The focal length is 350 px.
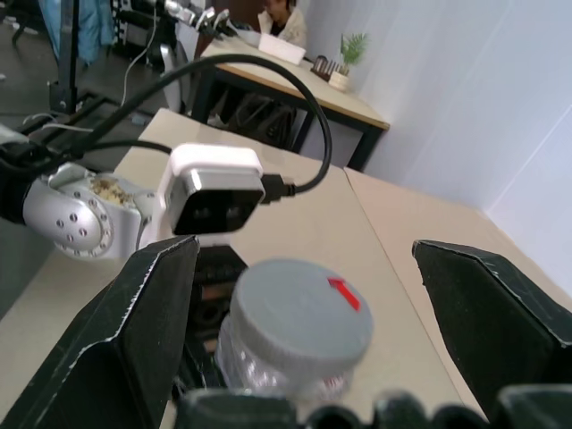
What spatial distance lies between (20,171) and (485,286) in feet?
0.920

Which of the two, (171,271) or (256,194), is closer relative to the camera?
(171,271)

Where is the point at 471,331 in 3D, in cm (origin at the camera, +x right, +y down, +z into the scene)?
(4.2, 2.7, 7.6)

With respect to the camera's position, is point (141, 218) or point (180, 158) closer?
point (180, 158)

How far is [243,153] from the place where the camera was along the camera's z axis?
182mm

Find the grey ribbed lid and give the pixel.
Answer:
(303, 320)

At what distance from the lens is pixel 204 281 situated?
187 millimetres

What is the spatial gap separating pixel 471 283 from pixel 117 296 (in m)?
0.073

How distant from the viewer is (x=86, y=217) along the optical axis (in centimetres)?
24.1

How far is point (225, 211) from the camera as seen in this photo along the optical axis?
0.597ft

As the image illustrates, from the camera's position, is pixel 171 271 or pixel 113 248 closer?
pixel 171 271

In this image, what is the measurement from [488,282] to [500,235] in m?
0.984

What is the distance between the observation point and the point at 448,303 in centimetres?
8.5

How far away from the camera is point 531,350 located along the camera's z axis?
0.061m

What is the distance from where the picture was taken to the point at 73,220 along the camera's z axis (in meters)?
0.242

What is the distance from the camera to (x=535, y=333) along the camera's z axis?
0.060 metres

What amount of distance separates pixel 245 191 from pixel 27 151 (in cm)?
18.1

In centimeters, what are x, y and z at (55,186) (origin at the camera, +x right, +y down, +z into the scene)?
(-15.6, -1.7, 24.5)

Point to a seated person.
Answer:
[281, 20]
